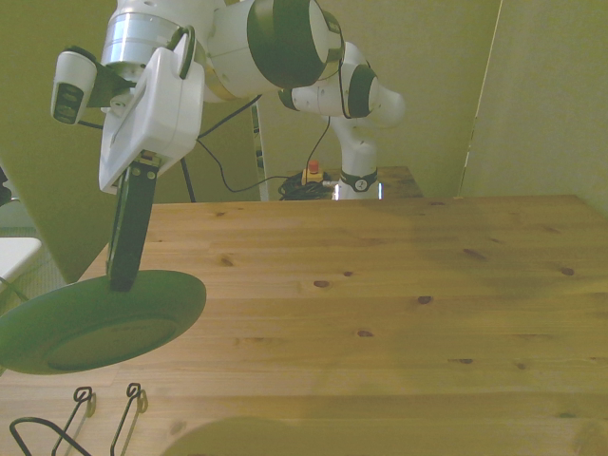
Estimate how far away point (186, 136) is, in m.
0.248
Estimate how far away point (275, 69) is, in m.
0.368
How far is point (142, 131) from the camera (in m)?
0.244
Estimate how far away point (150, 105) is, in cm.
23.7
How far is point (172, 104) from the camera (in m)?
0.242
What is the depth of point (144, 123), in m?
0.241
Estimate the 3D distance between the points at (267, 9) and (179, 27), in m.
0.088
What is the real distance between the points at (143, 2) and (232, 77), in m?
0.107
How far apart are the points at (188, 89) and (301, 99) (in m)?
0.554
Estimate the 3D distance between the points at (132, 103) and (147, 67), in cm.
5.3
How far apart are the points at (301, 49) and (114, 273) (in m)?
0.265
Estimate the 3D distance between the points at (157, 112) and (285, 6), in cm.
18.9
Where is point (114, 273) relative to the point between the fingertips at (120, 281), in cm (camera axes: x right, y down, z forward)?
0.0, -0.8, -0.9
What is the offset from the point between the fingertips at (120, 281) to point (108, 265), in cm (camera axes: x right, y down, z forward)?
-0.6, -1.4, -0.6
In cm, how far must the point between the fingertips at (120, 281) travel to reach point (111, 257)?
2.3
